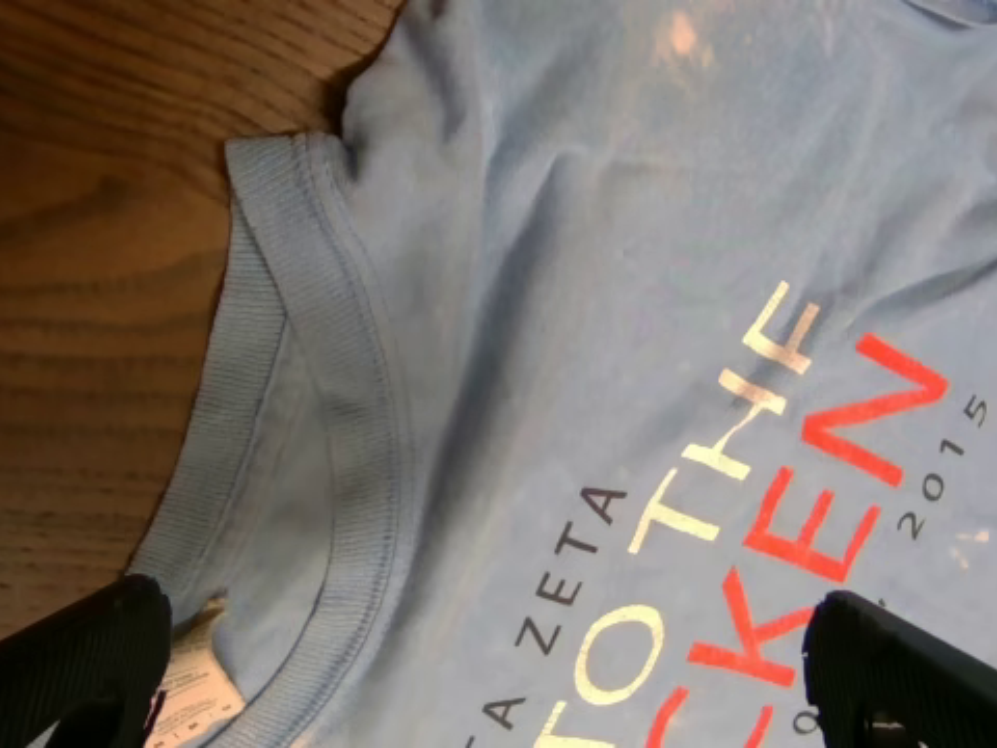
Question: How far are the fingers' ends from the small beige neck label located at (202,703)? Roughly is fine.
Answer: ~12 cm

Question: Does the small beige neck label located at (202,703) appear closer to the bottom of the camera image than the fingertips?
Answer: yes

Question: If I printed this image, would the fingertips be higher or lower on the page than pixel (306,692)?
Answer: higher

